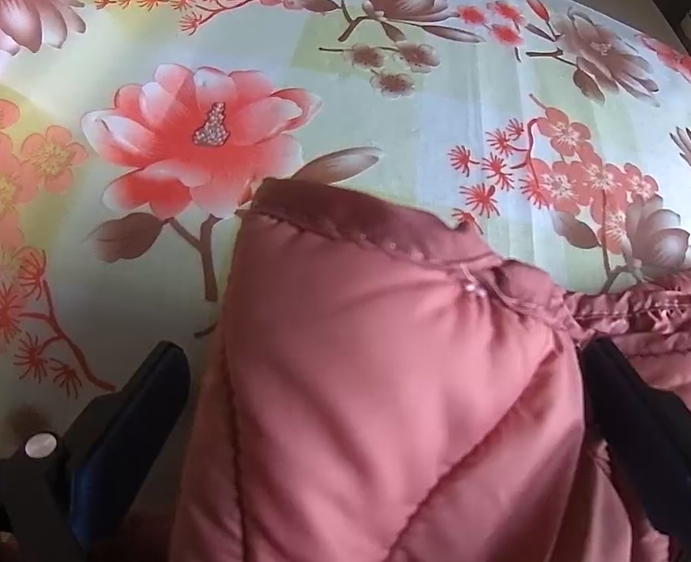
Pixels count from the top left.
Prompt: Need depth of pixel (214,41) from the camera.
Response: 18.2 centimeters.

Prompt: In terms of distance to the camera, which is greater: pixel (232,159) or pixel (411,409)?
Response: Pixel (232,159).

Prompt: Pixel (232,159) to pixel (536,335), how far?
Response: 11.4 centimeters.

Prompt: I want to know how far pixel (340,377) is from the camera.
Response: 8.3 centimeters.

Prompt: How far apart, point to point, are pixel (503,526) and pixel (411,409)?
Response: 3.5 centimeters.

